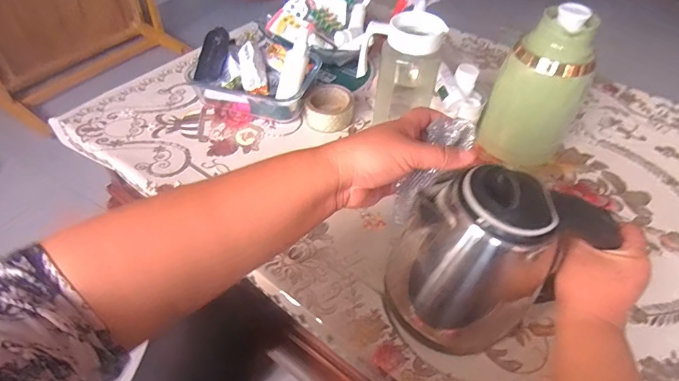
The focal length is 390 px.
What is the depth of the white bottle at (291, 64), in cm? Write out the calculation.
Opposite edges: (305, 28), (284, 99)
Physical size: about 12.3 cm
Size in pixels = sqrt((305 - 284)^2 + (99 - 28)^2) = 74 px
Depth = focal length * physical size / size in pixels = 390 * 12.3 / 74 = 64.8 cm
